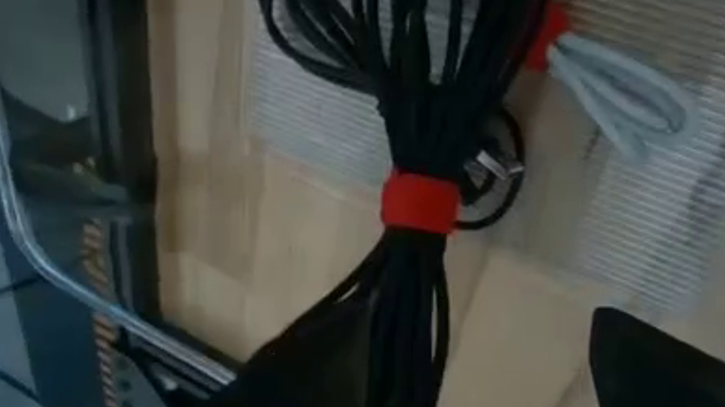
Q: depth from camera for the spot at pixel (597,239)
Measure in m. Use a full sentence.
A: The depth of the spot at pixel (597,239) is 0.215 metres.
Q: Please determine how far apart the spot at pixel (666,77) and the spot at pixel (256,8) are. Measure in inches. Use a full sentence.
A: Going straight from the spot at pixel (666,77) to the spot at pixel (256,8) covers 6.2 inches.
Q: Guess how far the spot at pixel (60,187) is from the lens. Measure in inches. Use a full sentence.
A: Measured from the camera, the spot at pixel (60,187) is 12.3 inches away.
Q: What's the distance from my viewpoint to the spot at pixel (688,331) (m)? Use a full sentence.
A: The depth of the spot at pixel (688,331) is 0.210 metres.
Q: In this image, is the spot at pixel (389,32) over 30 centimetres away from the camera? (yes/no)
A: no
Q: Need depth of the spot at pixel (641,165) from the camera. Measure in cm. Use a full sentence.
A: From the lens, the spot at pixel (641,165) is about 19.6 centimetres away.
